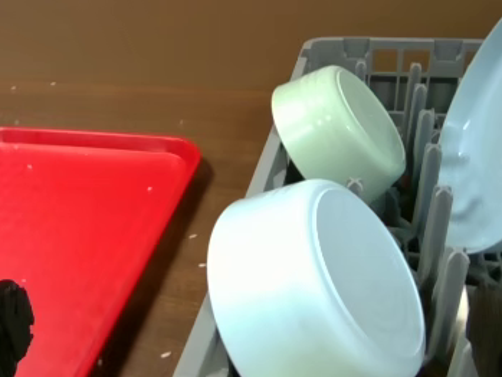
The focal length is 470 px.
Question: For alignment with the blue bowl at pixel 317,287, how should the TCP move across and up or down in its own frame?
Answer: Right: 0.029 metres, down: 0.070 metres.

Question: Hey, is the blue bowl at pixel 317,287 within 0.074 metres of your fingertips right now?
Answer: Nope.

